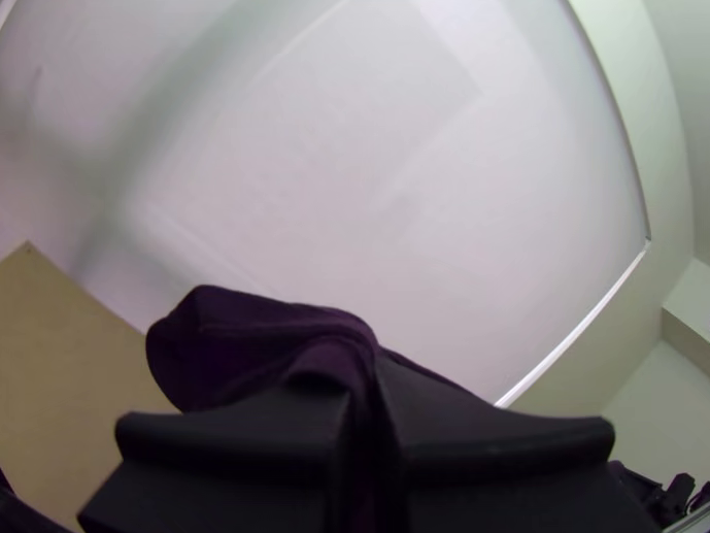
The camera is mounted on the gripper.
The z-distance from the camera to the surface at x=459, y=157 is 0.729 meters.
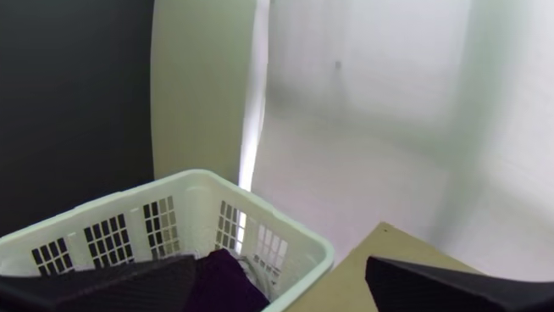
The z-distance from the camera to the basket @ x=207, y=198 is 0.689 meters.
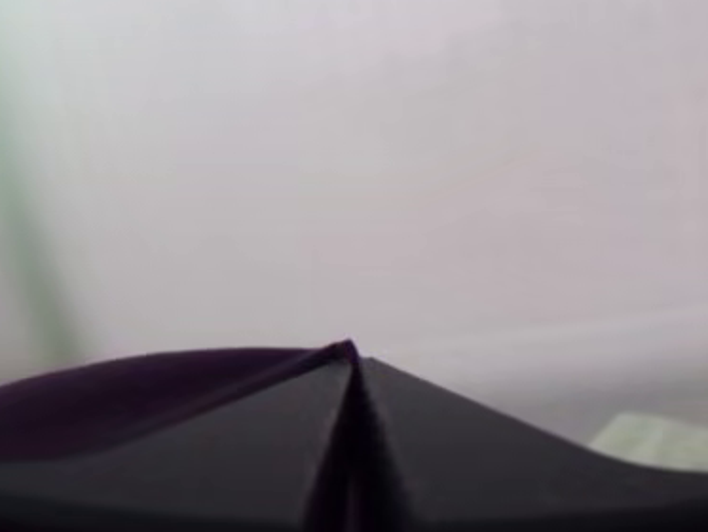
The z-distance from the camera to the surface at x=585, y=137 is 0.634 meters.
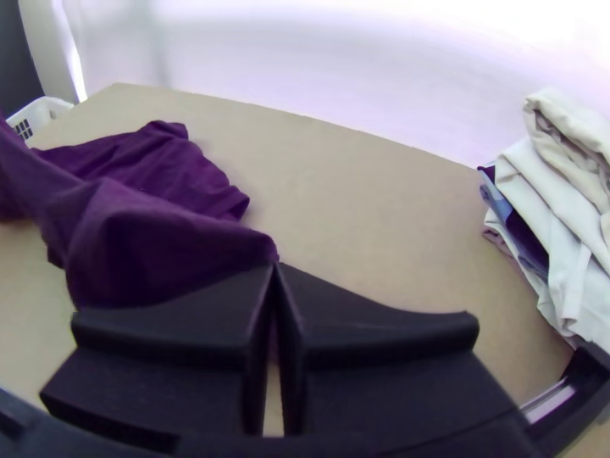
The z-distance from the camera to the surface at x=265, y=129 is 0.417 meters.
